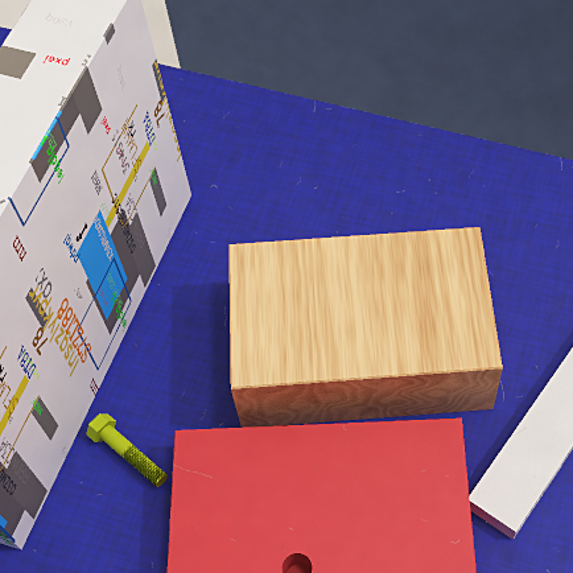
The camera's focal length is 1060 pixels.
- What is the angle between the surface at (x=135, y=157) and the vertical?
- 0°.
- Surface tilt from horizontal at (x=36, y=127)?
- 0°.
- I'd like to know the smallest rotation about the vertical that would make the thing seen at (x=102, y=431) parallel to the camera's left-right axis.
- 42°.
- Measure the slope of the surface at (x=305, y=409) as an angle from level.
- 90°.
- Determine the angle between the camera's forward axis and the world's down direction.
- 30°.
